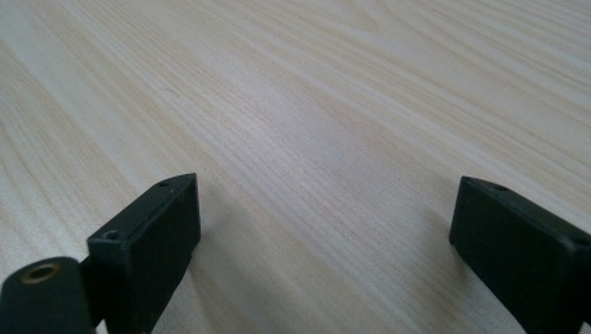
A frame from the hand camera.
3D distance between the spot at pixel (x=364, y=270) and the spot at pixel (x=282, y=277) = 3 centimetres.
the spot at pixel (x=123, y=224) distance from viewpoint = 6 centimetres.
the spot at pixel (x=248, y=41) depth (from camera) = 15 centimetres.
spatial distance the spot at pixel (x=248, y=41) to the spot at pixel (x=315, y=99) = 5 centimetres.
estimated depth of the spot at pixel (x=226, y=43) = 15 centimetres.
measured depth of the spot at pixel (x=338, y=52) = 14 centimetres.
